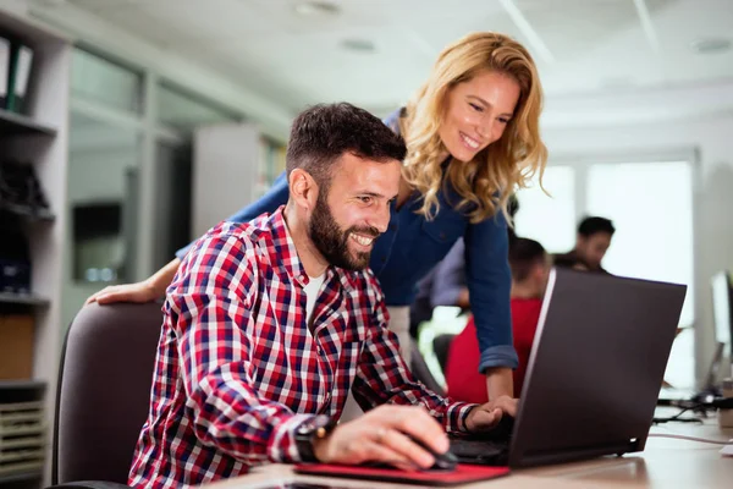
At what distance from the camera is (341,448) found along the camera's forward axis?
0.86 m

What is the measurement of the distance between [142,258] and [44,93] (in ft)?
5.84

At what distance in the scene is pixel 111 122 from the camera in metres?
5.46

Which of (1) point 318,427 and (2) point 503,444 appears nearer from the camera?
(1) point 318,427

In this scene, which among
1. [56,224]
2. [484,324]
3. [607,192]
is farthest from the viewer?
[607,192]

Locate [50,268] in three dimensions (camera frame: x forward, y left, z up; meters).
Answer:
(3.88, 1.48, -0.11)

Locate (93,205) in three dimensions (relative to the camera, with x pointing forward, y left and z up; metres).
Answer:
(5.53, 1.83, 0.26)

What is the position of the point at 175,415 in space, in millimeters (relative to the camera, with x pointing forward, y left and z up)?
(1206, 279, -249)

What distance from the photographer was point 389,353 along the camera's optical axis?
145cm

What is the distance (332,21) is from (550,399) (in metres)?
4.45

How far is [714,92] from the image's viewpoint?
6551 mm

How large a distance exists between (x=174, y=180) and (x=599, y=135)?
3741mm

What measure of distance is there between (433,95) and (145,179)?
4.22 m

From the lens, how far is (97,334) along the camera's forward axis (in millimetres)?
1357

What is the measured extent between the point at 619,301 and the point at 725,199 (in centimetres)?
642

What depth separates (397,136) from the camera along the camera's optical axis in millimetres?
1364

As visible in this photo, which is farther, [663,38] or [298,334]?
[663,38]

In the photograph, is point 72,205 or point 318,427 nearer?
point 318,427

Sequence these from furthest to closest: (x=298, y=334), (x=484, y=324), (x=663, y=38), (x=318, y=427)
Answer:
(x=663, y=38) > (x=484, y=324) > (x=298, y=334) > (x=318, y=427)

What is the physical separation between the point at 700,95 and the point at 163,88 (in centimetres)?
420

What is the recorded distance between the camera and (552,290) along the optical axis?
882mm

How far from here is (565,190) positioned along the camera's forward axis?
24.6 ft

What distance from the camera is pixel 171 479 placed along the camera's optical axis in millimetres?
1198
